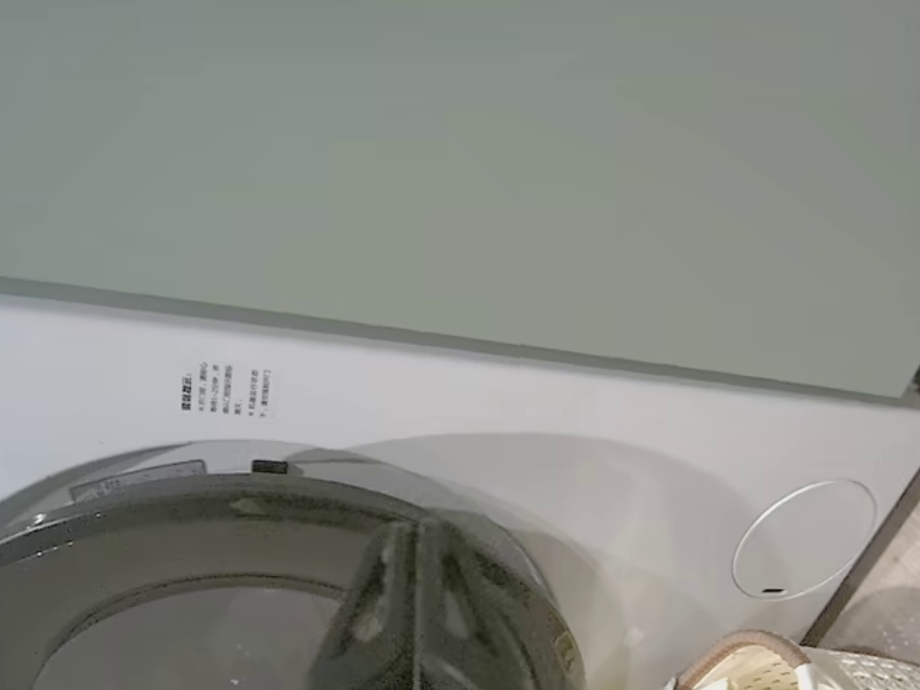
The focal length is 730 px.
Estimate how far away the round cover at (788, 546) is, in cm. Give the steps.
Actual size: about 11.5 cm
Opposite edges: (731, 569), (875, 512)
Apparent size = sqrt((875 - 731)^2 + (569 - 512)^2) = 155 px
Distance = focal length * actual size / apparent size = 730 * 11.5 / 155 = 54.2 cm
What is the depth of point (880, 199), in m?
0.393
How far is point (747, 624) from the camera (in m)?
0.571
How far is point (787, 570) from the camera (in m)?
0.546
